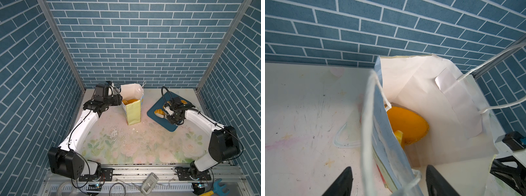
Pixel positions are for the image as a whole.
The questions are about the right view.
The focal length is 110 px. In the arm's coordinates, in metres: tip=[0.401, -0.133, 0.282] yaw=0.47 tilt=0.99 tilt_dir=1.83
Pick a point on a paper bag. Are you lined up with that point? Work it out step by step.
Paper bag: at (431, 102)
Spot straight below the gripper: (359, 170)
Gap right in the picture ≈ 0.126 m
Gap up in the picture ≈ 0.124 m
Picture right, in the arm's axes = (cos(yaw), sin(yaw)) = (cos(0.47), sin(0.47)) = (0.892, 0.453)
Picture up, in the arm's axes = (-sin(yaw), cos(yaw)) = (-0.453, 0.892)
Move = gap right × picture right + gap up × picture up = 0.126 × (0.892, 0.453) + 0.124 × (-0.453, 0.892) = (0.056, 0.168) m
New position = tip + move = (0.401, -0.133) + (0.056, 0.168) = (0.457, 0.035) m
Length of the move = √(0.056² + 0.168²) = 0.177 m
Lined up (within 0.02 m)? 0.177 ≥ 0.02, so no
